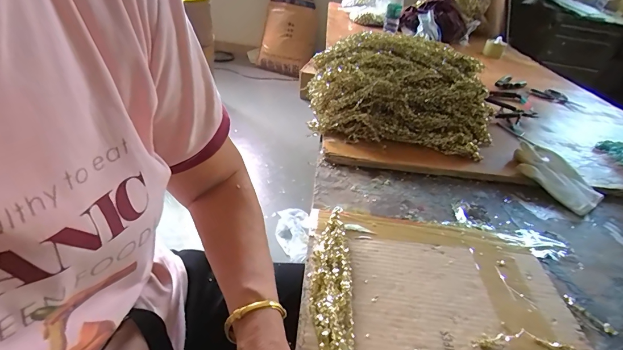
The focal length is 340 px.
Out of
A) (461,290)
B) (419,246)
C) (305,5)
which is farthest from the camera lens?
(305,5)

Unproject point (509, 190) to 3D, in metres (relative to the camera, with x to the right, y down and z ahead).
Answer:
(0.339, 0.027, 0.576)

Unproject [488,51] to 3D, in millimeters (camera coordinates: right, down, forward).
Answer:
(687, -479, 1305)

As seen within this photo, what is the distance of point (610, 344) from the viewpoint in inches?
13.78

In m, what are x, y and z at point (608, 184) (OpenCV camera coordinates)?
(0.542, 0.017, 0.614)

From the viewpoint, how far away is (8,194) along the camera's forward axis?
146 millimetres

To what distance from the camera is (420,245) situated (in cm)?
43.3

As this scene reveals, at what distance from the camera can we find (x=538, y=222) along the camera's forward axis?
0.508m

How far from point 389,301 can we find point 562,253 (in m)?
0.274

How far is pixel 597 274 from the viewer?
17.12 inches

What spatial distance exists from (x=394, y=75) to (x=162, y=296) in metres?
0.519

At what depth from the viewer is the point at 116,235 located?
0.203m

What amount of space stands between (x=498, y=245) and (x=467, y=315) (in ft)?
0.457

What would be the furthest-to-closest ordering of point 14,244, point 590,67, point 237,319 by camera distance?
1. point 590,67
2. point 237,319
3. point 14,244

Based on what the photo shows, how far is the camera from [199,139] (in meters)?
0.301

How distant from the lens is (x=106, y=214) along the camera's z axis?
0.634ft

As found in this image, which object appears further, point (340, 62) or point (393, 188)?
point (340, 62)

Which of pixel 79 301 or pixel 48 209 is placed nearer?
pixel 48 209

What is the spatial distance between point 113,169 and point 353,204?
36.1 cm

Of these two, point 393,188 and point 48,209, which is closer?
point 48,209

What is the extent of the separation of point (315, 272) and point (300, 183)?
1.272 m

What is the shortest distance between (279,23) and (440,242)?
7.517ft

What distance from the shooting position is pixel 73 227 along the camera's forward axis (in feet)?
0.569
